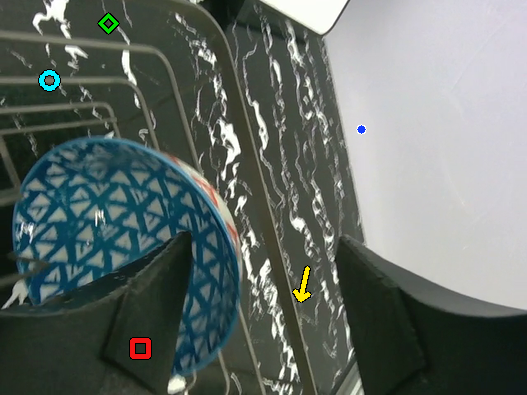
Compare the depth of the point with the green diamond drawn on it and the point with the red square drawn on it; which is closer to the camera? point with the red square drawn on it
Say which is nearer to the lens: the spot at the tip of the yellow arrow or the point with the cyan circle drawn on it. point with the cyan circle drawn on it
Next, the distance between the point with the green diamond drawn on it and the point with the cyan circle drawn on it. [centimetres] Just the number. 6.7
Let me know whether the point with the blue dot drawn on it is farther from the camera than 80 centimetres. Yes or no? No.
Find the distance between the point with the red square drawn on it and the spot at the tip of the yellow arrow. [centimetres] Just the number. 32.0
